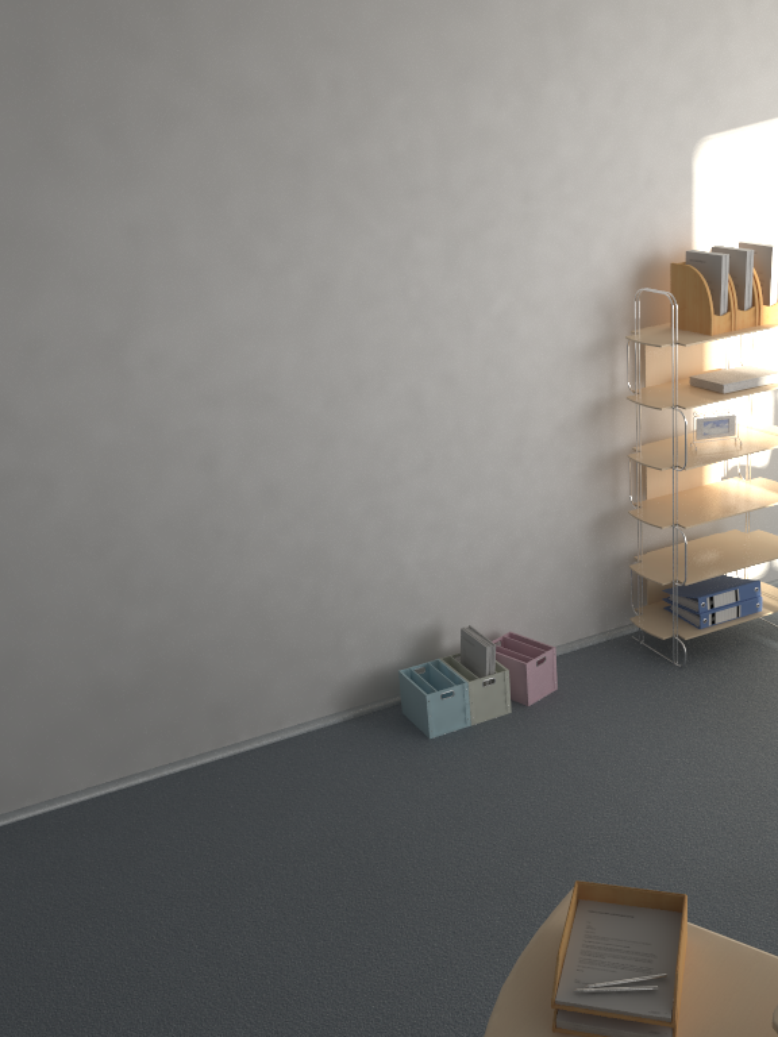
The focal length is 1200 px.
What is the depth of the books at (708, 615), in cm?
519.2
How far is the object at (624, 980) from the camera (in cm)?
226.2
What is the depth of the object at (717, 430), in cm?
491.2
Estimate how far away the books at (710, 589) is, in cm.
518.1
